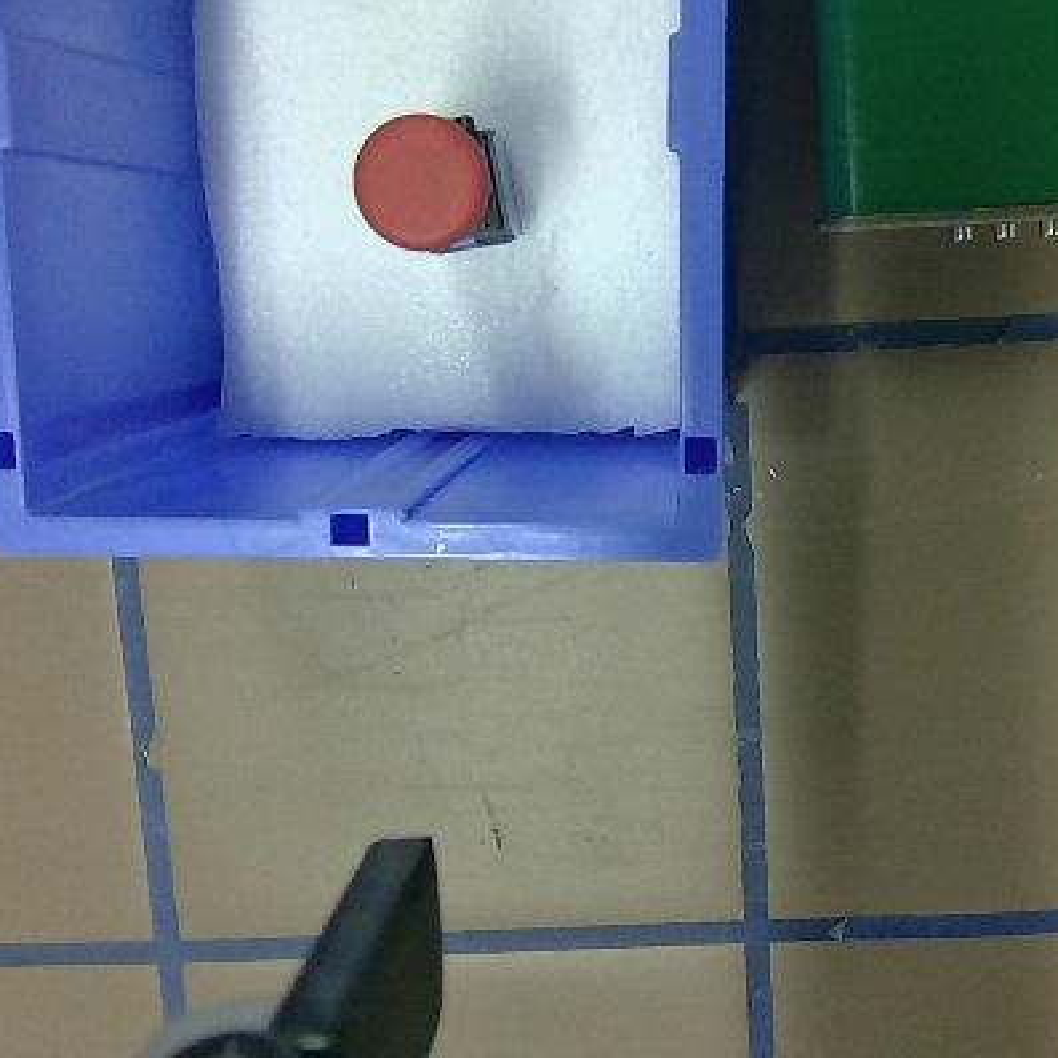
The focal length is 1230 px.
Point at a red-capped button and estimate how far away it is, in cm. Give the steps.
Pixel: (422, 171)
Edge pixels: (355, 183), (491, 183)
Size in the image = 491 − 355 = 136 px
Real size ≈ 3.9 cm
Distance from the camera = focal length × real size ÷ size in the image = 1230 × 3.9 ÷ 136 = 35.3 cm
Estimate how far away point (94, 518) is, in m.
0.363
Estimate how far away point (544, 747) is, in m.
0.491
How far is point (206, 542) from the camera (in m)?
0.361
